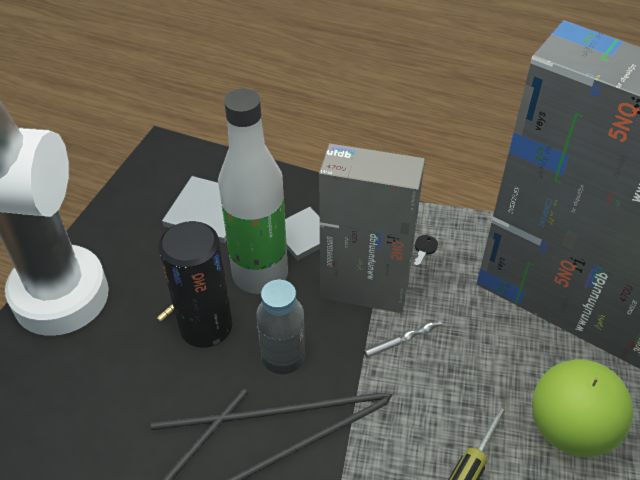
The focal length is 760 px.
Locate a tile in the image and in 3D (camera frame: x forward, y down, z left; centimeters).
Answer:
(303,233), at (83.8, -0.7, 1.8)

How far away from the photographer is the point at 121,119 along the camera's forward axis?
2.259 meters

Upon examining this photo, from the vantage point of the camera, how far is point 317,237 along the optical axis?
2.737ft

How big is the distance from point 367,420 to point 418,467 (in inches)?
2.46

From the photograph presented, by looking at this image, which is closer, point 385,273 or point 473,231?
point 385,273

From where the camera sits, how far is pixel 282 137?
2.203 metres

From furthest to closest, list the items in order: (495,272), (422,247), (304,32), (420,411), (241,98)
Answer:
(304,32) → (422,247) → (495,272) → (420,411) → (241,98)

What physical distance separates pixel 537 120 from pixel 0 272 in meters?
1.600

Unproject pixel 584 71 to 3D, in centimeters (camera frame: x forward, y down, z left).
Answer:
(56.9, -12.6, -19.7)

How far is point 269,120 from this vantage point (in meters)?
2.252

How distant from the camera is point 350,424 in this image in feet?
2.289

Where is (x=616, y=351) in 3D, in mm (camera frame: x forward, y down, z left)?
(736, 108, -286)

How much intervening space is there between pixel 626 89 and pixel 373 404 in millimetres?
347

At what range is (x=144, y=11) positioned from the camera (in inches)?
103.57

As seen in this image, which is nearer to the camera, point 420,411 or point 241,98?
point 241,98

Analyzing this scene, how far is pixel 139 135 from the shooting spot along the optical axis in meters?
2.212

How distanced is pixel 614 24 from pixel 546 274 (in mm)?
2133

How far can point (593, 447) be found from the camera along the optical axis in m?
0.632
